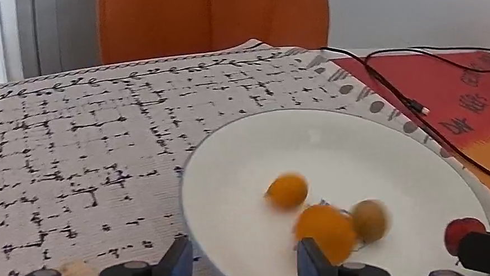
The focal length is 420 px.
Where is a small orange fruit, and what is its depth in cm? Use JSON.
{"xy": [287, 191], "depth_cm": 28.4}
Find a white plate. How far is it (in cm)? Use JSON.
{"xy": [362, 145], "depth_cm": 32.7}
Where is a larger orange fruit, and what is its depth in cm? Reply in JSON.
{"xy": [326, 231], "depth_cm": 22.8}
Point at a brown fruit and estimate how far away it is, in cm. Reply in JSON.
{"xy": [369, 220], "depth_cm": 25.1}
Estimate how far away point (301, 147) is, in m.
0.32
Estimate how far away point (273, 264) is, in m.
0.24
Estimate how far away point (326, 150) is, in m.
0.33
